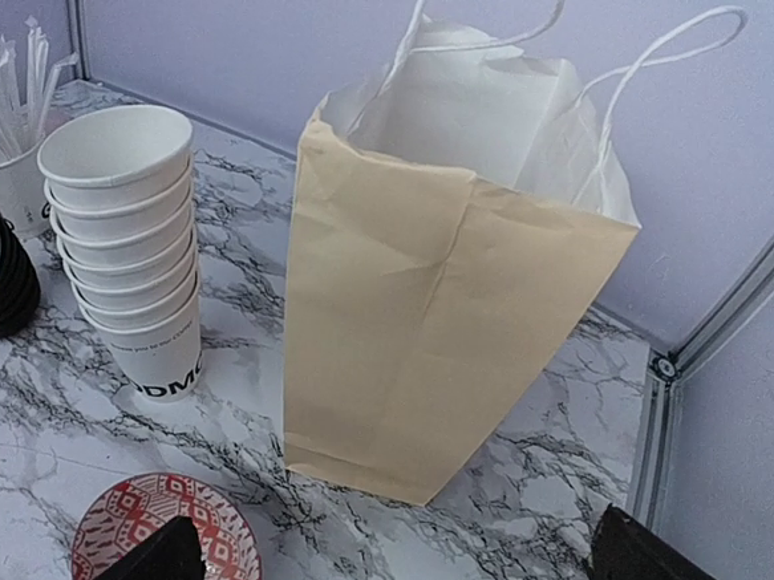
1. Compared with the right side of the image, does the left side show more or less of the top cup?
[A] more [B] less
[A]
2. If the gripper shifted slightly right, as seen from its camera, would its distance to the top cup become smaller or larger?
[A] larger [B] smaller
[A]
